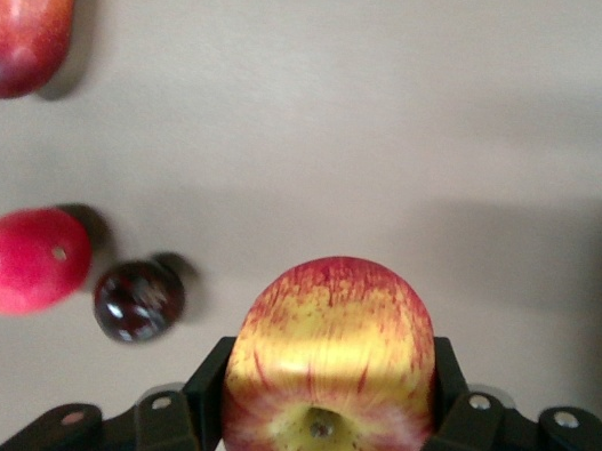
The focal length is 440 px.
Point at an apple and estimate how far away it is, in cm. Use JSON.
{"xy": [328, 384], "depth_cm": 11.3}
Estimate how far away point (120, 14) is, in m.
0.30
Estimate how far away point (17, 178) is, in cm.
34.3
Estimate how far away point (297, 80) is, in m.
0.29
